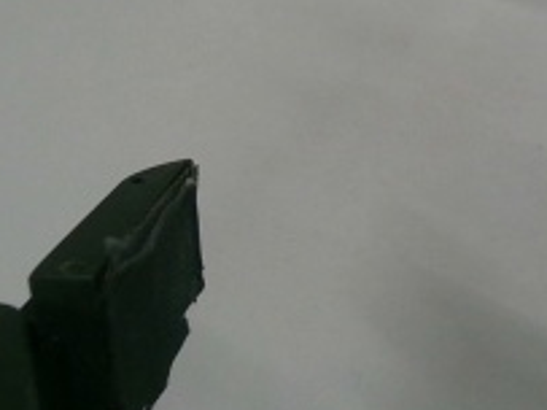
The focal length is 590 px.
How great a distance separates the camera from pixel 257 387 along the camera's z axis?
14.0 centimetres

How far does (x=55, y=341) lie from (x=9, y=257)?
11.0 centimetres

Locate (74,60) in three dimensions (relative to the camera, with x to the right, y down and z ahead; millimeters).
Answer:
(-65, -48, 201)

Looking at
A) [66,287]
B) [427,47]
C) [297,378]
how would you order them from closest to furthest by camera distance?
[66,287] < [297,378] < [427,47]

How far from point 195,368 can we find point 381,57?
0.337 feet

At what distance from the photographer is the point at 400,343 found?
137 millimetres

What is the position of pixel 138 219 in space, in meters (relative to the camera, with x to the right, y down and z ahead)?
(-0.017, 0.002, 0.080)

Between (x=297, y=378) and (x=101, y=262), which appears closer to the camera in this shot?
(x=101, y=262)

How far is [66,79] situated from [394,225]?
0.118m

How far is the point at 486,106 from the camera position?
0.526 feet

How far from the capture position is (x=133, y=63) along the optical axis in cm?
19.5

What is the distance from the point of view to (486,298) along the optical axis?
5.39 inches

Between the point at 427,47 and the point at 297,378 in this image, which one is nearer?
the point at 297,378

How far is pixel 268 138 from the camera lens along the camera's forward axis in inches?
6.73

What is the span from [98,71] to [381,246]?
11.1 centimetres

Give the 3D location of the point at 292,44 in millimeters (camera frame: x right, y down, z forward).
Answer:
(6, -51, 186)

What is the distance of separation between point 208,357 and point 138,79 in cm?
9.3

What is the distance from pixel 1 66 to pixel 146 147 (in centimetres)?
6.7

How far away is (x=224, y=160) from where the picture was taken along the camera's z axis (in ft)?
0.559

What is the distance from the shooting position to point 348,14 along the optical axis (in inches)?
7.35

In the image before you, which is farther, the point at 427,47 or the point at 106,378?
the point at 427,47

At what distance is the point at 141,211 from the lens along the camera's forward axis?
83mm

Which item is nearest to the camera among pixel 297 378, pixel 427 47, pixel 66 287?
pixel 66 287
